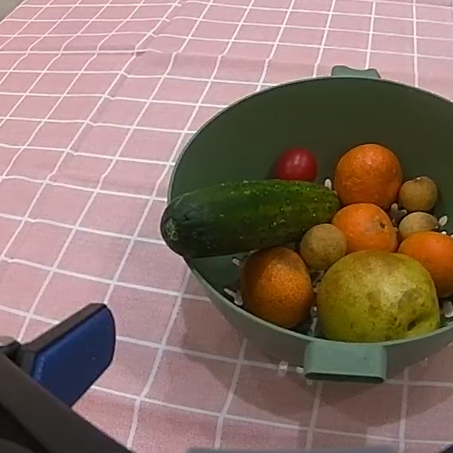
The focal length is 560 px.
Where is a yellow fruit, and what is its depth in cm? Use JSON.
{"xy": [373, 296], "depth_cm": 26.2}
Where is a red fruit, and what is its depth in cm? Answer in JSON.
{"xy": [295, 163], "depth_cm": 36.5}
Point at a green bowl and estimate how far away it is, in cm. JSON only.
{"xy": [341, 110], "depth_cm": 36.8}
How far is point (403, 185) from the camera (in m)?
0.363
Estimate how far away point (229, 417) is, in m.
0.279
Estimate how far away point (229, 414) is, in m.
0.281
